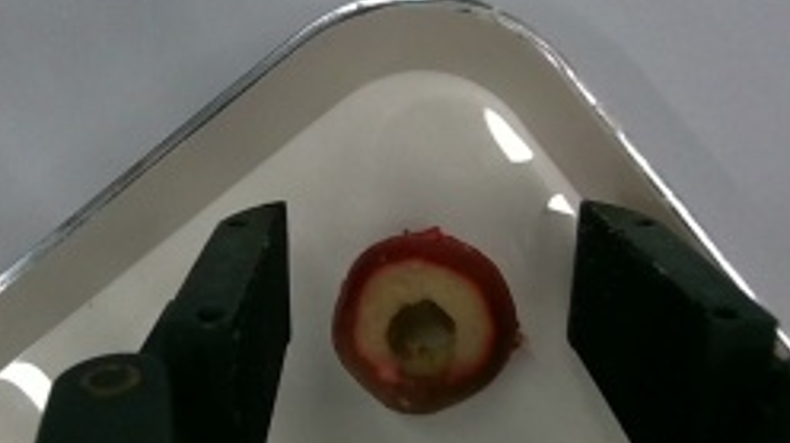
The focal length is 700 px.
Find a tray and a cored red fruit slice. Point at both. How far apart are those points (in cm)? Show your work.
Tray: at (415, 119), depth ≈ 12.5 cm
Cored red fruit slice: at (425, 317), depth ≈ 10.7 cm
Gap across the image ≈ 3.3 cm
Depth gap = 12.5 - 10.7 = 1.8 cm
Straight-line distance = √(gap across the image² + depth gap²) = √(3.3² + 1.8²) = 3.8 cm
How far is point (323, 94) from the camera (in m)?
0.124
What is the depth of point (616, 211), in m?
0.096
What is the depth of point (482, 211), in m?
0.123
